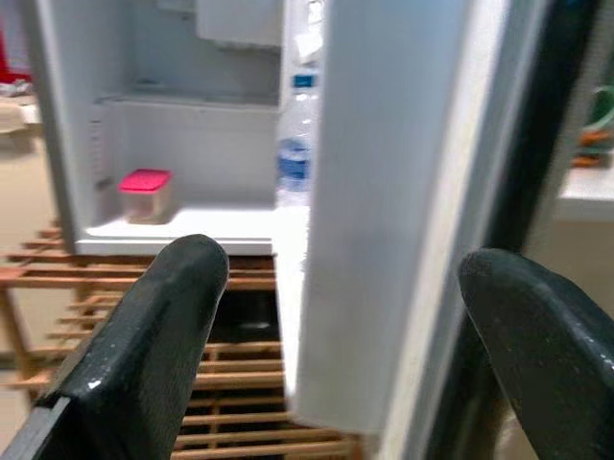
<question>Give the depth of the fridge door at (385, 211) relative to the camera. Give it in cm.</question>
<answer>~20.8 cm</answer>
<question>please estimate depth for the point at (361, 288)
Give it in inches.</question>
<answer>~9.0 in</answer>
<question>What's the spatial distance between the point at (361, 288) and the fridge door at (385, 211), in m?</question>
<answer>~0.050 m</answer>
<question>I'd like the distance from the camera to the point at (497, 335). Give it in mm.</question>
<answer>~87 mm</answer>
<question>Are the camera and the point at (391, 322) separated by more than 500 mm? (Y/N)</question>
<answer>N</answer>
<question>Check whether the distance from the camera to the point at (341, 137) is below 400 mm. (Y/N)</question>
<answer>Y</answer>
